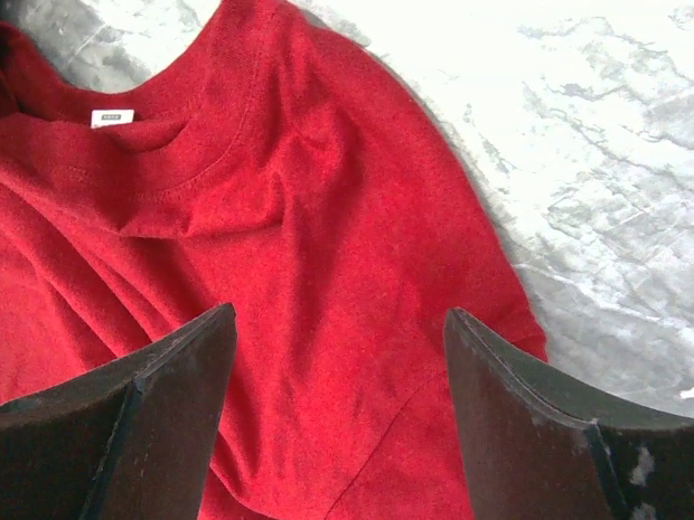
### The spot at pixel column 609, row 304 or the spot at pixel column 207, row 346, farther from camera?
the spot at pixel column 609, row 304

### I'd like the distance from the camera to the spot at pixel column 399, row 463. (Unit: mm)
212 mm

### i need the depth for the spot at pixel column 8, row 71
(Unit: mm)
236 mm

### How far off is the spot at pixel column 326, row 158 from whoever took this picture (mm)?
179 mm

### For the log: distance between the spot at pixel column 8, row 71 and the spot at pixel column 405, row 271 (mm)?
217 mm

